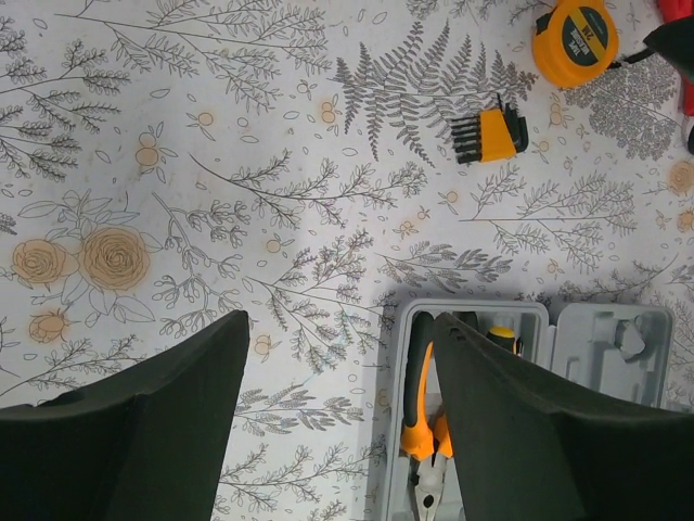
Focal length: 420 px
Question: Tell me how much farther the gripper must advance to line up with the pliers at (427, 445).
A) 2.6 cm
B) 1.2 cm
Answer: B

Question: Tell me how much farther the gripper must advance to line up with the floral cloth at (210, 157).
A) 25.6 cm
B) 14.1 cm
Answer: B

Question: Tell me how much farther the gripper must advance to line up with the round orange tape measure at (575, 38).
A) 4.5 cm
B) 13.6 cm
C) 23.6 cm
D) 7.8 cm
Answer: C

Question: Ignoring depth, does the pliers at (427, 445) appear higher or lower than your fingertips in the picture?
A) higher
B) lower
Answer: B

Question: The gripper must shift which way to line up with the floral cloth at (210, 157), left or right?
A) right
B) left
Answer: B

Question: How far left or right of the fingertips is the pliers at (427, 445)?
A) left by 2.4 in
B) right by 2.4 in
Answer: B

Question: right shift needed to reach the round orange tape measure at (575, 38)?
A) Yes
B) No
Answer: A

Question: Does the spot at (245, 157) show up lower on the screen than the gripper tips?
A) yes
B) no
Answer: B

